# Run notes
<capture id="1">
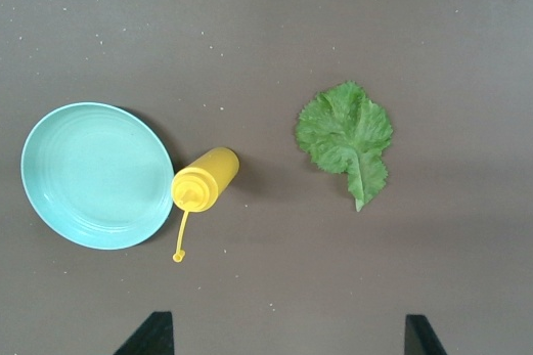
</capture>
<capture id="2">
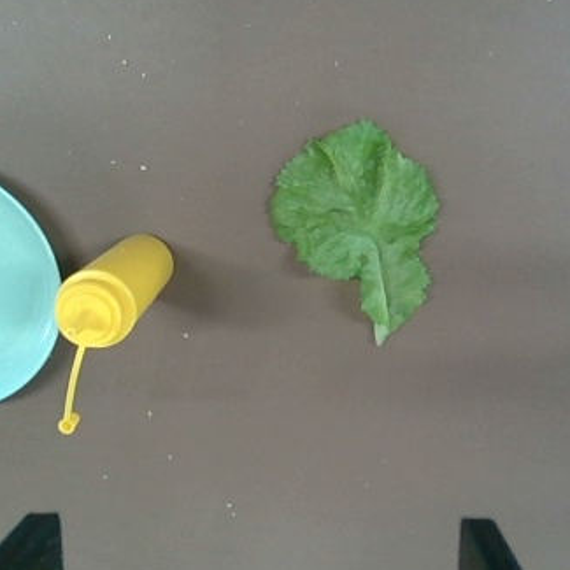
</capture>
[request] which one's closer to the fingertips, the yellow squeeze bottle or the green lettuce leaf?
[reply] the yellow squeeze bottle
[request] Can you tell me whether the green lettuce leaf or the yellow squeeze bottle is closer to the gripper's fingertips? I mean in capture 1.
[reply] the yellow squeeze bottle
